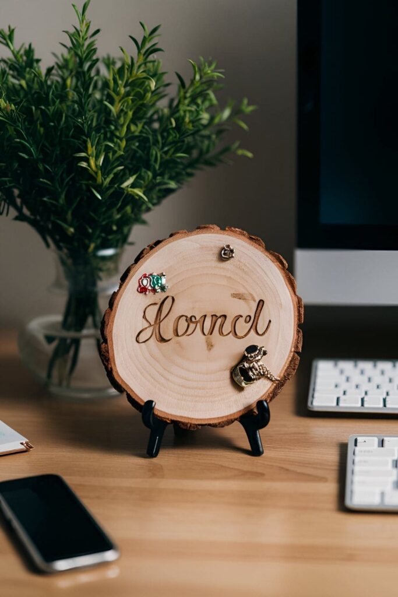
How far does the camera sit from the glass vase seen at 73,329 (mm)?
It's roughly 1101 mm from the lens.
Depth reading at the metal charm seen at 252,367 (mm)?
Its depth is about 922 mm.
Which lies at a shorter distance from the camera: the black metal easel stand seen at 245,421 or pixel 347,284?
The black metal easel stand seen at 245,421 is in front.
